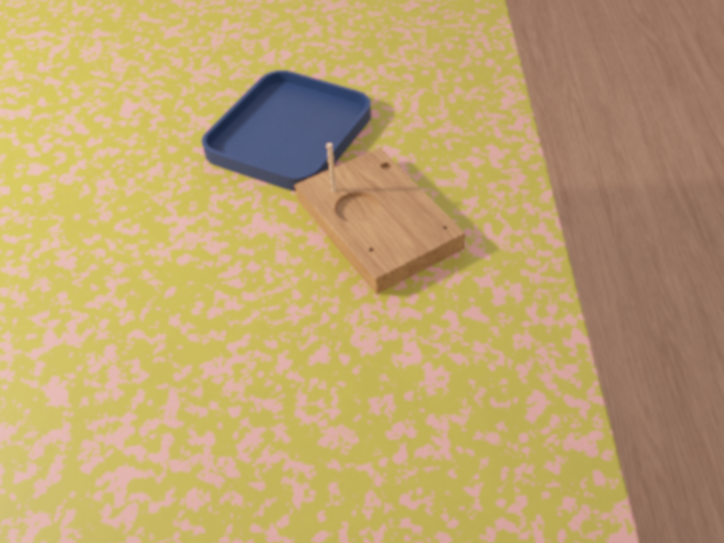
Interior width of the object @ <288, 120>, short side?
Roughly 0.134 meters
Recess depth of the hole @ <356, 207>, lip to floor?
Roughly 0.007 meters
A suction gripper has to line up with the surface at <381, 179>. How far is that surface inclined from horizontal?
Roughly 1°
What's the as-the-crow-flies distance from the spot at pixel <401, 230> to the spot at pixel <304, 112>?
Roughly 0.239 meters
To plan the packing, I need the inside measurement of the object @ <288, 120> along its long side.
Roughly 0.154 meters
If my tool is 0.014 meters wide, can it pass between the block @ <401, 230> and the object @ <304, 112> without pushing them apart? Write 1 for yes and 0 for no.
0
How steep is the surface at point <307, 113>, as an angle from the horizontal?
Roughly 0°
